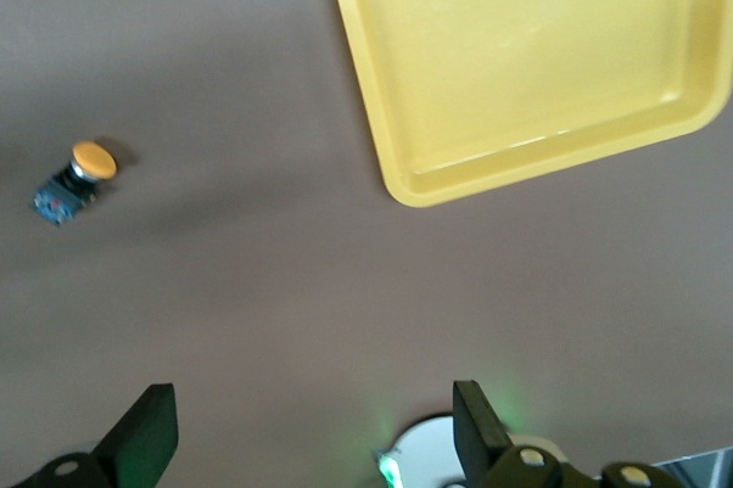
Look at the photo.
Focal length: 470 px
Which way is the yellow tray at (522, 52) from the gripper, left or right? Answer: right
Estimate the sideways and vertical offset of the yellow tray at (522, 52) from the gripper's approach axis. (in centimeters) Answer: right: 17.6 cm, then up: 18.1 cm
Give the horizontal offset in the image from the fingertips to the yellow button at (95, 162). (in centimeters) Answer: left: 21.0 cm
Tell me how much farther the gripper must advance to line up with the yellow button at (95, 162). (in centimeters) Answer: 26.7 cm
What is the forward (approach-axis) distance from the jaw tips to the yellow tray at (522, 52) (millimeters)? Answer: 287 mm
